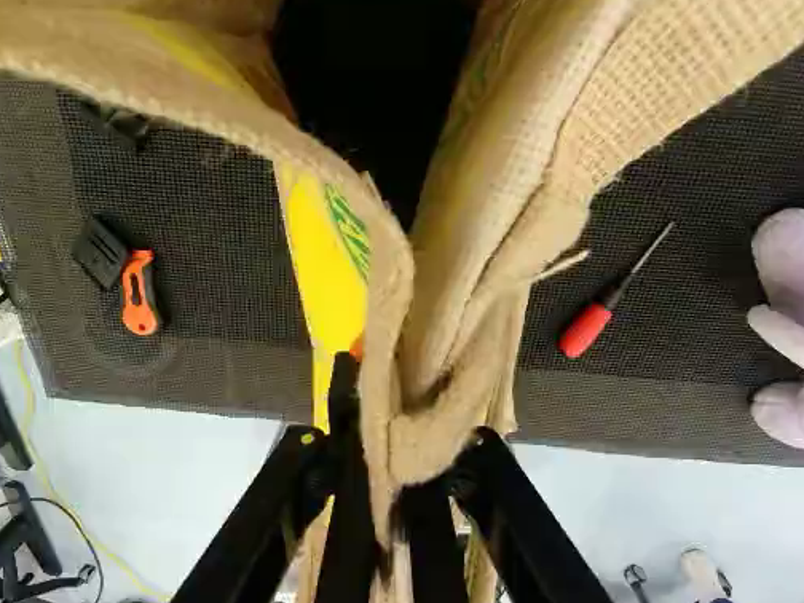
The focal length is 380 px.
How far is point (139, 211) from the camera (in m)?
0.405
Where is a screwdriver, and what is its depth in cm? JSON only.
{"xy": [583, 332], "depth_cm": 40.4}
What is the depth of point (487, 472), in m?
0.113
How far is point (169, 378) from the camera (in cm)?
48.8
